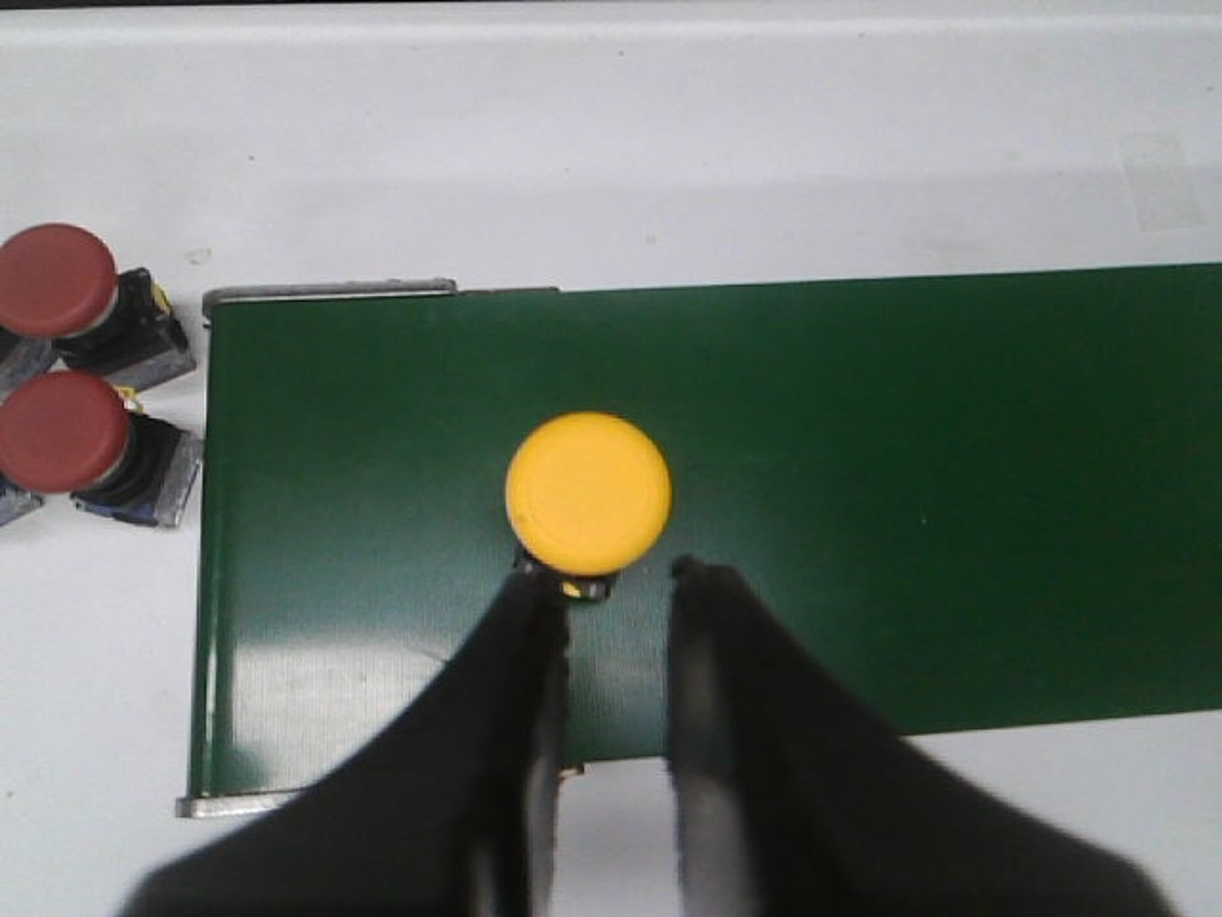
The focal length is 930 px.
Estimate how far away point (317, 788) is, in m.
0.072
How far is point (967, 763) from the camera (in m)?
0.345
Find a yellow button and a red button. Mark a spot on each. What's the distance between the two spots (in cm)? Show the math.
Yellow button: at (587, 486), depth: about 23.9 cm
Red button: at (65, 428), depth: about 27.6 cm
Offset in the image plane: about 15.4 cm
Depth offset = 27.6 - 23.9 = 3.7 cm
Distance = sqrt(offset in the image plane^2 + depth offset^2) = sqrt(15.4^2 + 3.7^2) = 15.8 cm
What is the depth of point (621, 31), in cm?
41.5
